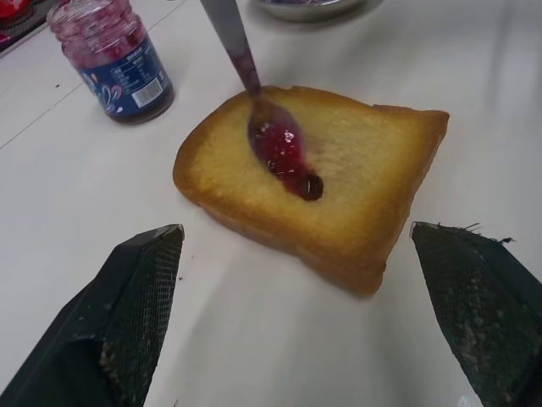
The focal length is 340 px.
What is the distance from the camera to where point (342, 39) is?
28.1cm

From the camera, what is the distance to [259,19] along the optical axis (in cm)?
32.8

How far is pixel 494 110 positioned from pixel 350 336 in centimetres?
16.5

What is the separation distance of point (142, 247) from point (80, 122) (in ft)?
0.855

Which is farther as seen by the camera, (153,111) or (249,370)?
(153,111)

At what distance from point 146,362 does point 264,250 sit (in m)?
0.110

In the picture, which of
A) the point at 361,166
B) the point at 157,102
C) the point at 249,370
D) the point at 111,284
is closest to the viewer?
the point at 111,284

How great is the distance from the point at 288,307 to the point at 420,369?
60 millimetres

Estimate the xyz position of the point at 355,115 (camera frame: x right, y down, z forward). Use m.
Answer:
(0.048, -0.051, 0.194)

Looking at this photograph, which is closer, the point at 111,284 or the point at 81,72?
the point at 111,284

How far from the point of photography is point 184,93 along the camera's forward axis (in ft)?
0.918

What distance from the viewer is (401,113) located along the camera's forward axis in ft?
0.617

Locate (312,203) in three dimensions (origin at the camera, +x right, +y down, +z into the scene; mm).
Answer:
(20, -1, 165)

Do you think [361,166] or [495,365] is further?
[361,166]

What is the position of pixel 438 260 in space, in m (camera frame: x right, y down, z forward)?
(0.044, 0.015, 0.088)

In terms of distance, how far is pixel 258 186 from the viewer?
17.8 centimetres

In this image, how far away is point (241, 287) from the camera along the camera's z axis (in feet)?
0.554

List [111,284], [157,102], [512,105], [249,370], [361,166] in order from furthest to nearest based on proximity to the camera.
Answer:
[157,102]
[512,105]
[361,166]
[249,370]
[111,284]

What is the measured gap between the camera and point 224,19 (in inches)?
5.60

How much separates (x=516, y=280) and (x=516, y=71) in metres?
0.219

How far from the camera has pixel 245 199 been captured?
0.574 ft

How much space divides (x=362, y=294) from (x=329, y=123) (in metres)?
0.098

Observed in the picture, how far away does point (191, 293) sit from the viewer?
0.563 feet
